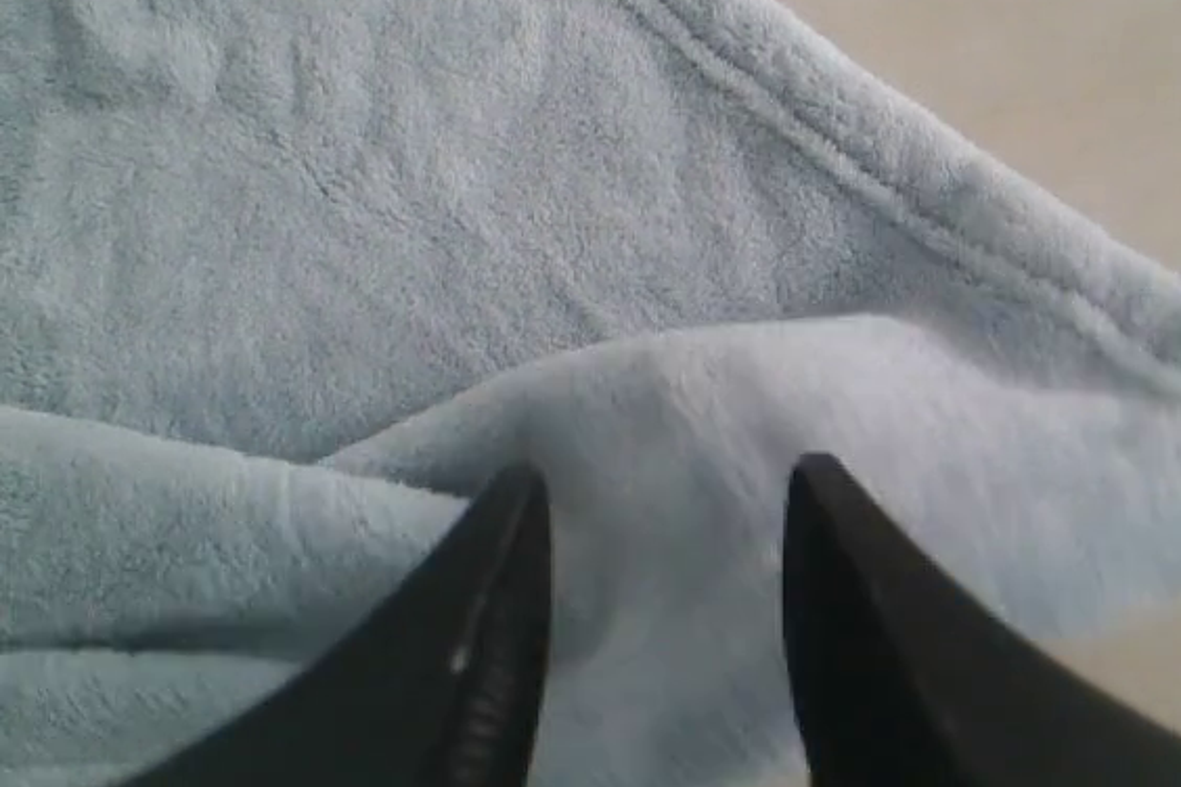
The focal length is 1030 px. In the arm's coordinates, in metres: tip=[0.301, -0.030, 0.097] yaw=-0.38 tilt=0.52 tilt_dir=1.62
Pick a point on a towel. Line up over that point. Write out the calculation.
Towel: pixel (430, 218)
Spot straight below the gripper: (756, 468)
Error right in the picture ≈ -0.075 m
Error up in the picture ≈ 0.052 m
Picture right, in the arm's axes = (cos(yaw), sin(yaw)) = (cos(-0.38), sin(-0.38)) = (0.929, -0.371)
Picture up, in the arm's axes = (-sin(yaw), cos(yaw)) = (0.371, 0.929)
Move = error right · picture right + error up · picture up = -0.075 · (0.929, -0.371) + 0.052 · (0.371, 0.929) = (-0.050, 0.076) m
Target = tip + move = (0.301, -0.030) + (-0.050, 0.076) = (0.251, 0.046) m
Length of the move = √((-0.050)² + 0.076²) = 0.091 m
Already lined up (within 0.02 m)? 0.091 ≥ 0.02, so no
